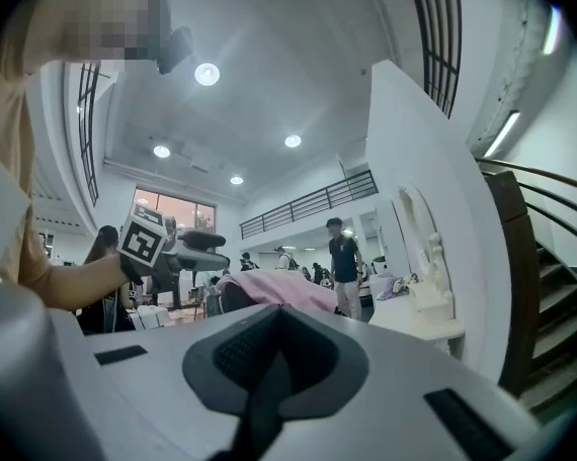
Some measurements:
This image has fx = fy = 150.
From the lens, the surface at (420,207) is about 0.70 m away.
Of the surface at (376,259) and the surface at (268,213), the camera is farther from the surface at (268,213).
In this image, the depth of the surface at (339,100) is roughly 3.52 m.
The surface at (232,104) is at a depth of 3.35 m.
The additional distance from the camera to the surface at (197,201), beyond the surface at (351,181), is 1.28 m.
